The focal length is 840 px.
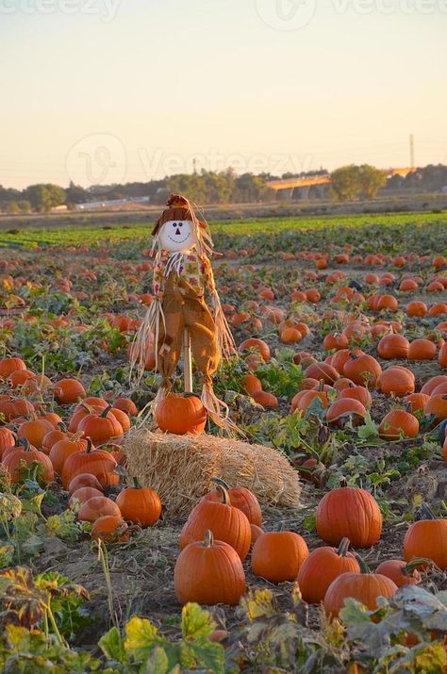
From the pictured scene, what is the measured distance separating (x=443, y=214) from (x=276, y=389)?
42082mm

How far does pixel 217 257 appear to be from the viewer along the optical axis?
26125mm

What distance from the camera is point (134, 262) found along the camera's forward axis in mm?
24094

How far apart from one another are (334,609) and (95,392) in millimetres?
4574

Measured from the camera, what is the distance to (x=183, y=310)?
464 cm

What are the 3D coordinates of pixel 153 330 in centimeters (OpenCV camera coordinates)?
(-39, -4, 468)

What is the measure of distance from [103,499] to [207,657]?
5.97 ft

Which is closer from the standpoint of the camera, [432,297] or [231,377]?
[231,377]

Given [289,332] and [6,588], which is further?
[289,332]

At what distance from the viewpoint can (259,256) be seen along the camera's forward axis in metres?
22.4

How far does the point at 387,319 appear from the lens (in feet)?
34.1

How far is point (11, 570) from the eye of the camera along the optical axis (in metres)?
2.60

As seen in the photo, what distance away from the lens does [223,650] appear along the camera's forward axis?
7.39 feet

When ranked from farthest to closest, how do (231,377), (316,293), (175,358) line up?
(316,293) > (231,377) > (175,358)

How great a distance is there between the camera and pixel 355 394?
6000 millimetres

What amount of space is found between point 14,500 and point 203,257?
5.66 ft

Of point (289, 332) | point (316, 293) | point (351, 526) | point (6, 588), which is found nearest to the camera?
point (6, 588)

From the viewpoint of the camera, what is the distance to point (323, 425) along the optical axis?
17.5 ft

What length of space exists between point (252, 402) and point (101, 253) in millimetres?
23053

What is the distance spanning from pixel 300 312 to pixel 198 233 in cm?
589

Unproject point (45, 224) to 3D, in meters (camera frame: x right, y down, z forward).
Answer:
(-14.60, -9.22, 68.88)

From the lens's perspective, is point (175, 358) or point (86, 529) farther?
point (175, 358)

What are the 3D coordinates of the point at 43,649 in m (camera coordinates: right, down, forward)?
(-0.49, 0.86, 2.31)
